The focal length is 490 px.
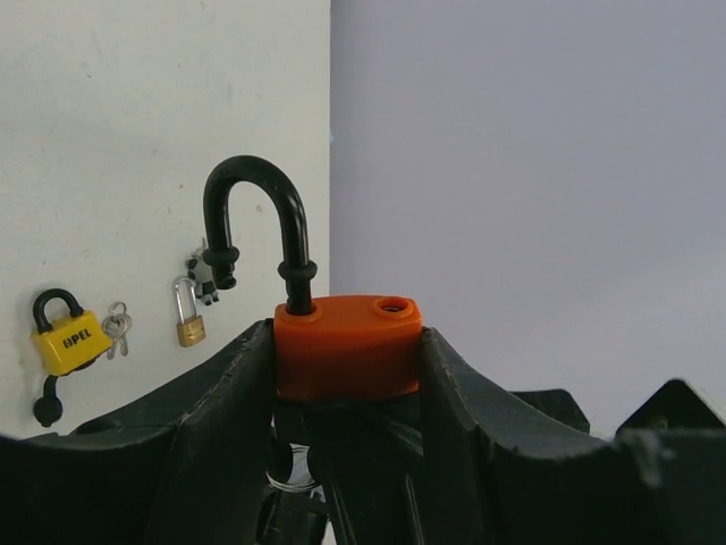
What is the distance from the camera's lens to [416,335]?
0.443 ft

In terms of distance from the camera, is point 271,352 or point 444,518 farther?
point 271,352

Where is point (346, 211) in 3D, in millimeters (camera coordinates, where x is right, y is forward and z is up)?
(-28, 831, 102)

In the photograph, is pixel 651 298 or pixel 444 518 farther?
pixel 651 298

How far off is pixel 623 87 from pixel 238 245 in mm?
542

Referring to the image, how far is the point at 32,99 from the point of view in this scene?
0.37 m

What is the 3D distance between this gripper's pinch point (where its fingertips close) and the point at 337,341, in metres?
0.02

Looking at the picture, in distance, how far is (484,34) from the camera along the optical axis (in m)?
0.72

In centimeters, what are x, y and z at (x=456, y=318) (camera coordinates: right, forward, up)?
(14.7, 77.0, -7.2)

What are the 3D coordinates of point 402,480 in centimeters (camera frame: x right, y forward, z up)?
(1.1, 14.1, -6.0)

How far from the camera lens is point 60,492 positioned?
4.7 cm

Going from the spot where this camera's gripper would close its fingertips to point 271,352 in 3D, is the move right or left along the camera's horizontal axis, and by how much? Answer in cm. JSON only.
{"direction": "left", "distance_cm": 1.9}

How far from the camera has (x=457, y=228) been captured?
2.488ft

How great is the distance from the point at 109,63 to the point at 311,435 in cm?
42.8

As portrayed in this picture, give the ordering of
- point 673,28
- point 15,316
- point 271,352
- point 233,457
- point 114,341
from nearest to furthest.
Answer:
point 233,457 → point 271,352 → point 15,316 → point 114,341 → point 673,28

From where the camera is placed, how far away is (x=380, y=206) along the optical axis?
806 mm

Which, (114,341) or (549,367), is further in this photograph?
(549,367)

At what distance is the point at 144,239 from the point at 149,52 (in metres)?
0.18

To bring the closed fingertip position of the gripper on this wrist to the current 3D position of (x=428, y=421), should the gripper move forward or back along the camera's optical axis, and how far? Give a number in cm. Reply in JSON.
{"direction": "back", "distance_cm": 4.5}

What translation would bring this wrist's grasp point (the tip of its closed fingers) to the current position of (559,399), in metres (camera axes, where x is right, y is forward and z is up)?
(0.086, 0.050, -0.033)

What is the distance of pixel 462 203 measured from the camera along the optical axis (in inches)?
29.59

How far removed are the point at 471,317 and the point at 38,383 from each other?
0.57 m

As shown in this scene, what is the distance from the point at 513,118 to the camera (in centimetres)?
71.1

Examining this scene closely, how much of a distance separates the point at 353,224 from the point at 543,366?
374 mm

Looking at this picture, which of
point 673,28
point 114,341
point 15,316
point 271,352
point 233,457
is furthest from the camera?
point 673,28

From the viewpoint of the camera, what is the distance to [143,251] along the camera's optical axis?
0.47 meters

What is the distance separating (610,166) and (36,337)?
68.4cm
